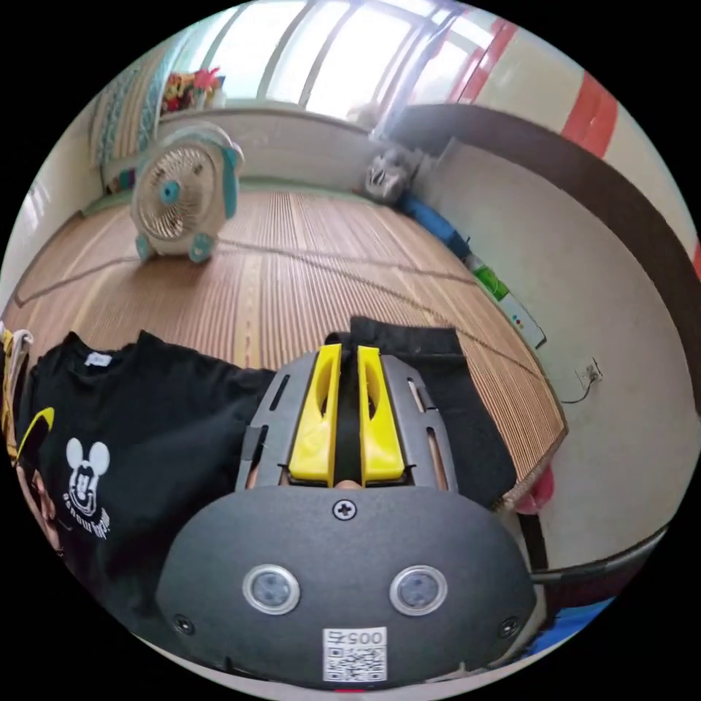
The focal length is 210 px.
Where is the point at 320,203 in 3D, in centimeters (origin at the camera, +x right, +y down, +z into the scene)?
(-18.5, -85.4, 96.5)

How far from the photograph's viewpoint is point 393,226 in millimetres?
1045

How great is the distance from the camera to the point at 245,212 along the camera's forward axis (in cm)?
69.3

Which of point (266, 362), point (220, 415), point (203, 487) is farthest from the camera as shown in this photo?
point (266, 362)

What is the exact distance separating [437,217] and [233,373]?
5.208ft

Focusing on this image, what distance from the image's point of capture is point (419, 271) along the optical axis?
0.782 meters

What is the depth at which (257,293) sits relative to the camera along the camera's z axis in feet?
1.446

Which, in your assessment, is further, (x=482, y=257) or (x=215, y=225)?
(x=482, y=257)

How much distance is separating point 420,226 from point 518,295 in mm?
823

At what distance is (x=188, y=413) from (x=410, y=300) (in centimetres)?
63.7

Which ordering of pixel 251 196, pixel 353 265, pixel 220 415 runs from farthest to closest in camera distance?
pixel 251 196 → pixel 353 265 → pixel 220 415

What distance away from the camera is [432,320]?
594mm

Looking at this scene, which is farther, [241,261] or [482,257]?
[482,257]

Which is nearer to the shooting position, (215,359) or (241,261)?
(215,359)

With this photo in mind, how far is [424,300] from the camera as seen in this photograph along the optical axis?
0.652 metres

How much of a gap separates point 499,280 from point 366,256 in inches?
39.86

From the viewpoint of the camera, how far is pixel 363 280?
1.965 feet

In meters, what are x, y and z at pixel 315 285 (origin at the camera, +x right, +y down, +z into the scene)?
(-0.099, -0.181, 0.515)

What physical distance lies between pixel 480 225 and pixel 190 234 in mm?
1668

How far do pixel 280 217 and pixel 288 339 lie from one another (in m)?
0.666

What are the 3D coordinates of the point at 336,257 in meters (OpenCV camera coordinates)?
(-0.055, -0.324, 0.637)

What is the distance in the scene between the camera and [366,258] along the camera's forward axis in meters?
0.694

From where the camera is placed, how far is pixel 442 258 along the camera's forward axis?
987mm
